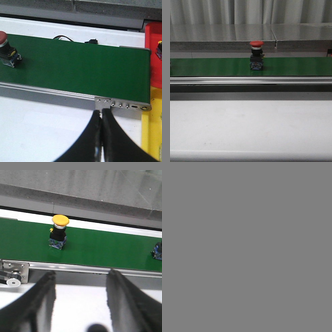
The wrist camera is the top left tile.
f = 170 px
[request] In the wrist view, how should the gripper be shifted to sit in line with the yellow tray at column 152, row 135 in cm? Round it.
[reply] right: 10 centimeters and down: 17 centimeters
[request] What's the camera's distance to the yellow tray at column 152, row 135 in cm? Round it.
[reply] about 35 centimeters
